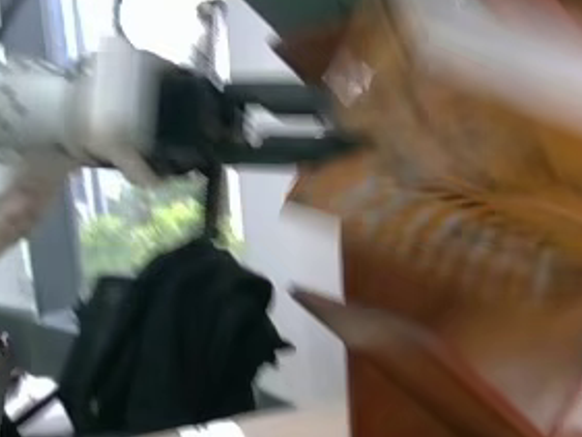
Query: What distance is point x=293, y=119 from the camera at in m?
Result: 0.433
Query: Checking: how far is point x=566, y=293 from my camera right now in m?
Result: 0.464
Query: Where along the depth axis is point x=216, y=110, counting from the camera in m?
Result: 0.402
